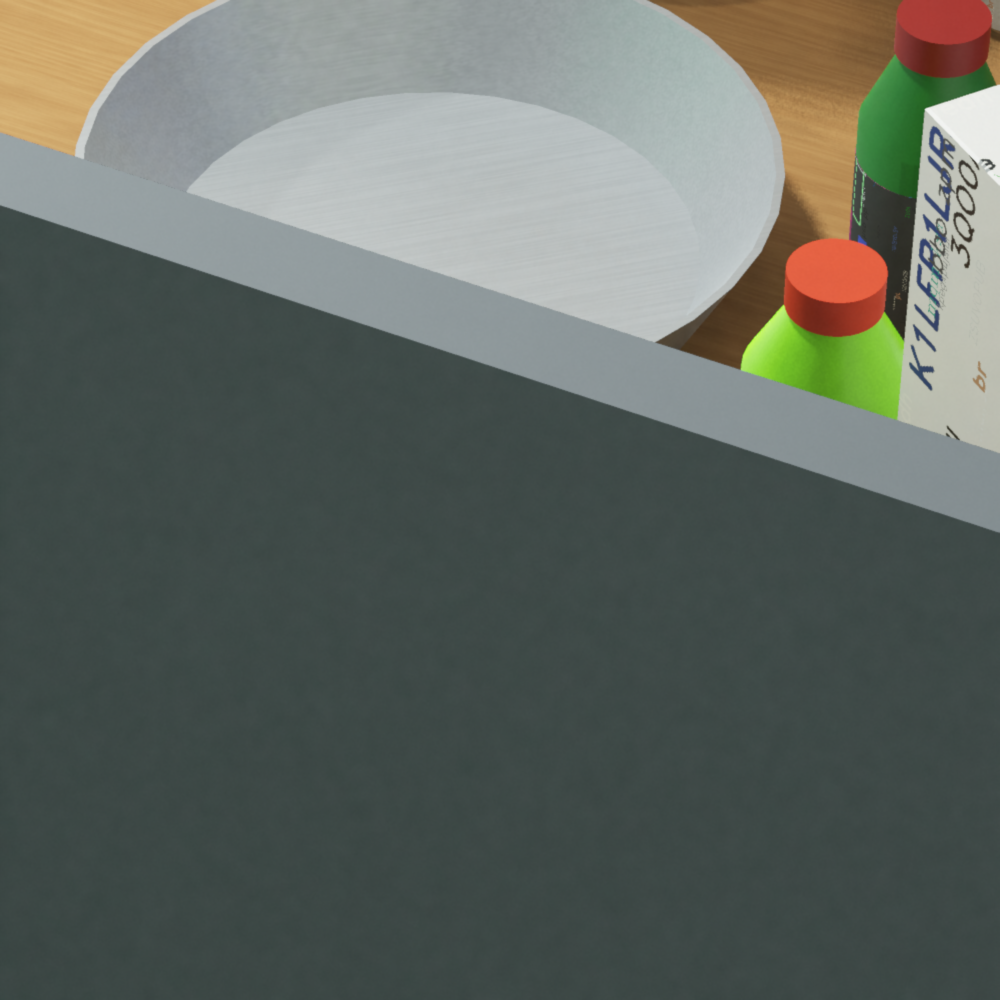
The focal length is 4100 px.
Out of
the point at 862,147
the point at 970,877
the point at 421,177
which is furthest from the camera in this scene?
the point at 421,177

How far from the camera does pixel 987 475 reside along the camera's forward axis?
0.75 m

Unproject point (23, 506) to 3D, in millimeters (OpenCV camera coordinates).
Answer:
(-100, 1, 861)

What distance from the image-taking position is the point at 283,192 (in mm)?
1438

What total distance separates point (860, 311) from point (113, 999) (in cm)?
35.8

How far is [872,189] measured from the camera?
132.3 cm

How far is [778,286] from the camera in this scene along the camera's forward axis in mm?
1407

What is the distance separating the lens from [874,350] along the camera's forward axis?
1.22 metres

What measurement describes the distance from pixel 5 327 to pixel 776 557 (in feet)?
0.56

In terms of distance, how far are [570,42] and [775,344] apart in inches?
10.82

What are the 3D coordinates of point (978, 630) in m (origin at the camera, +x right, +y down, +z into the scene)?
(0.088, 0.024, 0.754)

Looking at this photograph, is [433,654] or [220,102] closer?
[433,654]

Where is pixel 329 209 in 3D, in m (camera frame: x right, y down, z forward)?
(-0.059, -0.101, 1.431)

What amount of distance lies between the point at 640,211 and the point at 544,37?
0.272 ft

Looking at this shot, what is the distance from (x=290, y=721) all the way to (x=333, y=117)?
2.075 ft

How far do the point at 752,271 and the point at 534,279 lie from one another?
0.249ft

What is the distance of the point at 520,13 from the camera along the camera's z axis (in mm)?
1471

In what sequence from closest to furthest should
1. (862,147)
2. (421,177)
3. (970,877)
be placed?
(970,877), (862,147), (421,177)

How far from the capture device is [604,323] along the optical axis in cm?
138.6

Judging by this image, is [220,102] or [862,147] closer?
[862,147]

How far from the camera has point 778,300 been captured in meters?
1.40

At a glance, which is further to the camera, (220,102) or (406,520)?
(220,102)

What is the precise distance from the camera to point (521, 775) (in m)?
0.84
